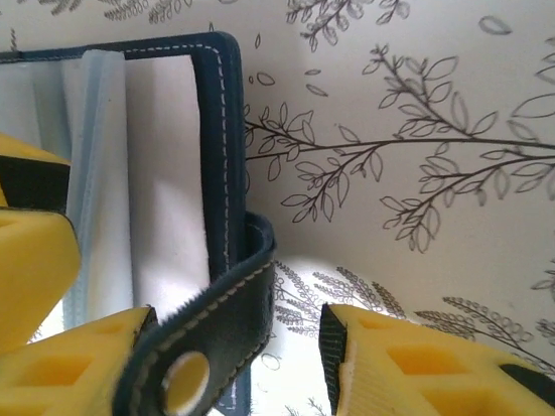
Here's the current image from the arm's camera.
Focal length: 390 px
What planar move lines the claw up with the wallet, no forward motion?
Roughly 0.026 metres left and 0.040 metres up.
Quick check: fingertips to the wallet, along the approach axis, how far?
Around 0.035 metres forward.
